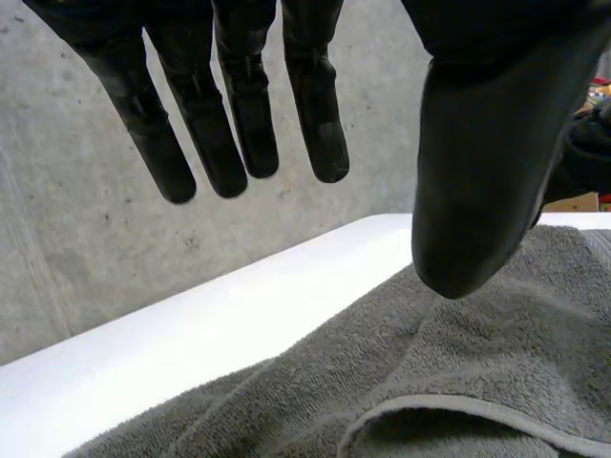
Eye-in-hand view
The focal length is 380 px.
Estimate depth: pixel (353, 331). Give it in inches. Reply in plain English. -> Relative to the camera, pixel (353, 331) sits at a depth of 10.1 inches.
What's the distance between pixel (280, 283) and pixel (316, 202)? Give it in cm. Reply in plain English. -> A straight line from pixel (280, 283) to pixel (316, 202) would be 28.3 centimetres long.
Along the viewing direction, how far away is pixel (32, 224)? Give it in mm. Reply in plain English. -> In this image, the depth of pixel (32, 224) is roughly 501 millimetres.
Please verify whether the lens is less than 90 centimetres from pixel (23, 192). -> yes
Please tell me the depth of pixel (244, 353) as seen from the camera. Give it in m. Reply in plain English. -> In this image, the depth of pixel (244, 353) is roughly 0.375 metres.
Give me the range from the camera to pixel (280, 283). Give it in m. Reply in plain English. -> Measured from the camera, pixel (280, 283) is 0.559 metres away.
